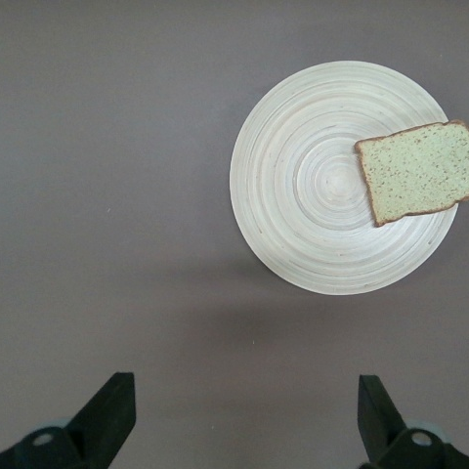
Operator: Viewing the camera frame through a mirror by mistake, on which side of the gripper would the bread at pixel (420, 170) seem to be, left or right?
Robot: left
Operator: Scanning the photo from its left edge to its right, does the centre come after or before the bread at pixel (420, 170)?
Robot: before
